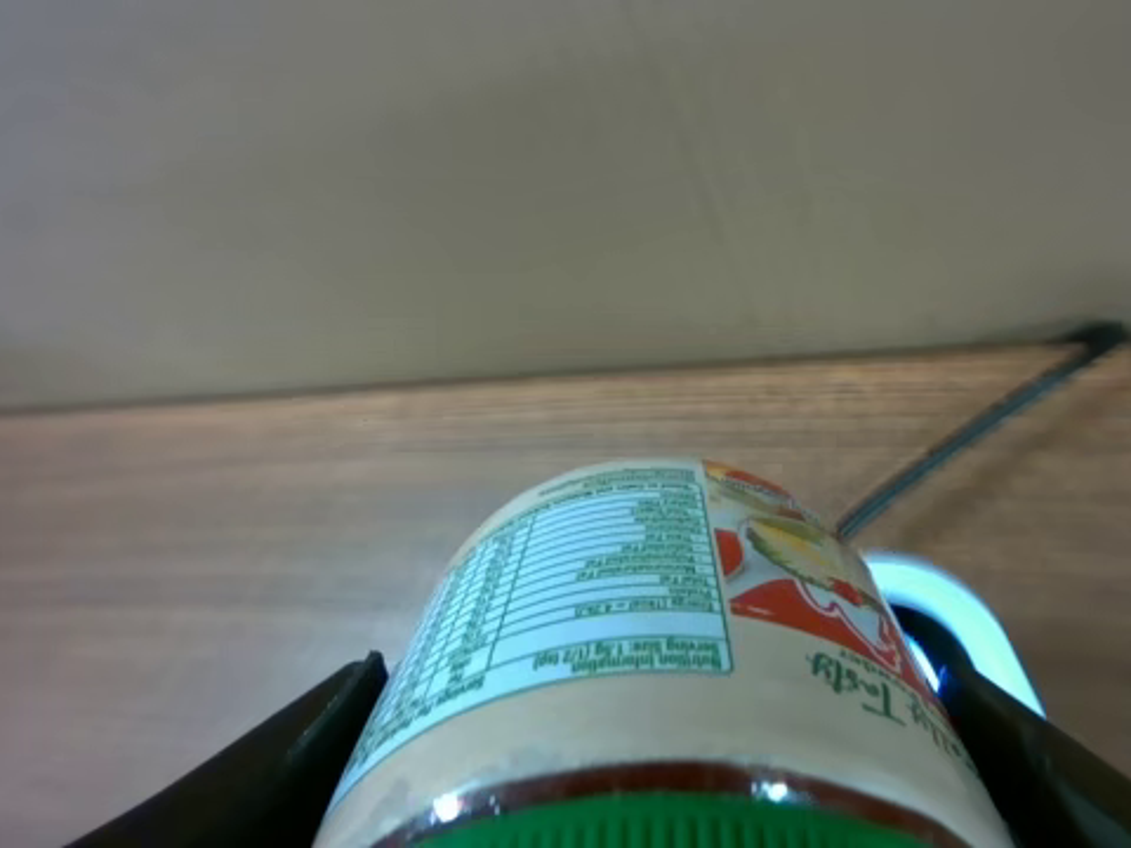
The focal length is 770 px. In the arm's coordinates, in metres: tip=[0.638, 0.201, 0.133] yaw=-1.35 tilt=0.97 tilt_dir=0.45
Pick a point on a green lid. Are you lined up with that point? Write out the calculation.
Green lid: pixel (660, 816)
Going straight down, the gripper lands at: (660, 702)
Error right in the image ~ 0.011 m
Error up in the image ~ -0.013 m
Image right, in the arm's axes = (cos(yaw), sin(yaw)) = (cos(-1.35), sin(-1.35)) = (0.219, -0.976)
Image up, in the arm's axes = (-sin(yaw), cos(yaw)) = (0.976, 0.219)
Move = error right * image right + error up * image up = 0.011 * (0.219, -0.976) + (-0.013) * (0.976, 0.219) = (-0.010, -0.014) m
Goal = tip + move = (0.638, 0.201) + (-0.010, -0.014) = (0.628, 0.187) m
Distance to move = sqrt((-0.010)**2 + (-0.014)**2) = 0.017 m
Lined up (within 0.02 m)? 0.017 < 0.02, so yes
